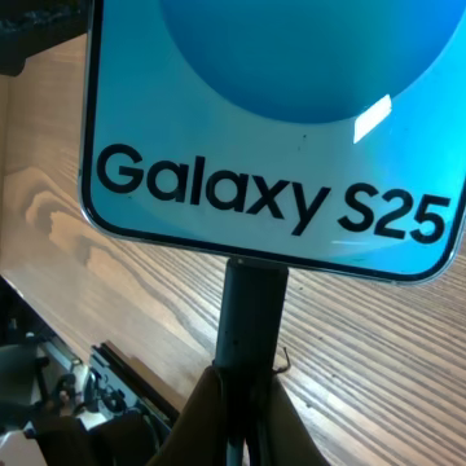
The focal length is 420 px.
Input: How far does the phone sit to either side of the jaws, in m? Return JSON. Count right as positive.
Output: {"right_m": 0.008}
Input: Tell me whether the hand should shift up or down, as the wrist camera sees it, to point at the phone. Return JSON.
Output: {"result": "up"}
